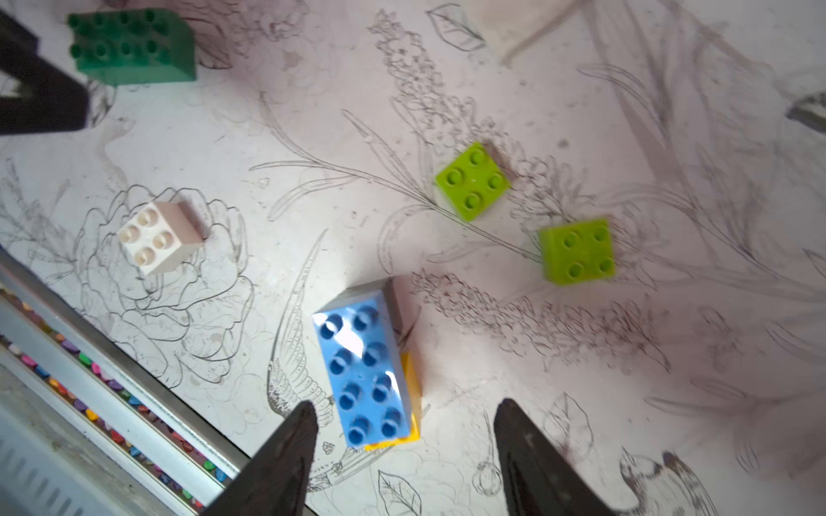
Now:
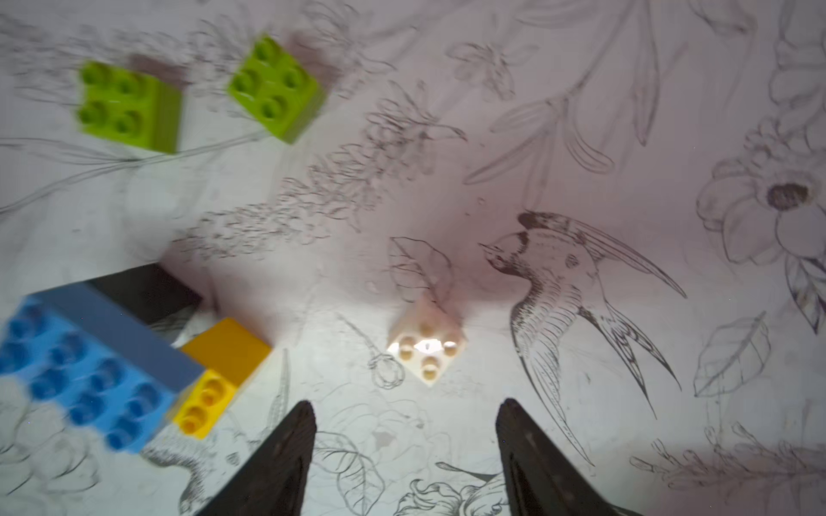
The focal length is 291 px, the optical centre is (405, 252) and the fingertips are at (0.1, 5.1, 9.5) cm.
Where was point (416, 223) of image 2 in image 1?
[590, 398]
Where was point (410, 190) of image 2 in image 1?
[603, 373]
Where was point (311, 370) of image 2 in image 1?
[435, 434]
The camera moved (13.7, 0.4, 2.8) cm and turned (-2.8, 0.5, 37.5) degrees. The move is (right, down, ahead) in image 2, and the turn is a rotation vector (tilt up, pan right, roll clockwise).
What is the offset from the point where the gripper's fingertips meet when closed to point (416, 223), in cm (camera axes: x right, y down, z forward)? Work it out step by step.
In image 1: (590, 398)
Lens distortion: small
Corrected for the turn = (590, 398) rotated by (2.8, -0.5, -37.5) degrees = (630, 243)
Disparity in x = 630 - 416 = 214 px
Pixels from centre = 630 - 405 = 225 px
Depth = (focal length · move right - pixels from centre · move ahead) / disparity = (291 · 13.7 - 225 · 2.8) / 214 = (3986.7 - 630) / 214 = 3356.7 / 214 = 15.7 cm
Right of the camera = (x - centre x) · depth / focal length = (416 - 405) · 15.7 / 291 = 0.6 cm
Down from the camera = (y - centre y) · depth / focal length = (223 - 252) · 15.7 / 291 = -1.6 cm
Offset = (right, down, depth) - fingertips = (0.6, -1.6, 15.7) - (0.1, 5.1, 9.5) = (0.5, -6.7, 6.2) cm
Would closing now pinch that exact spot? no
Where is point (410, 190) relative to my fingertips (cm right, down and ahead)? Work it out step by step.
In image 1: (603, 373)
Lens distortion: small
Corrected for the turn = (603, 373) rotated by (2.8, -0.5, -37.5) degrees = (626, 215)
Disparity in x = 626 - 410 = 216 px
Pixels from centre = 626 - 405 = 221 px
Depth = (focal length · move right - pixels from centre · move ahead) / disparity = (291 · 13.7 - 221 · 2.8) / 216 = (3986.7 - 618.8) / 216 = 3367.9 / 216 = 15.6 cm
Right of the camera ≈ 0.2 cm
Down from the camera ≈ -3.1 cm
Offset = (right, down, depth) - fingertips = (0.2, -3.1, 15.6) - (0.1, 5.1, 9.5) = (0.1, -8.2, 6.1) cm
Would closing now pinch that exact spot? no
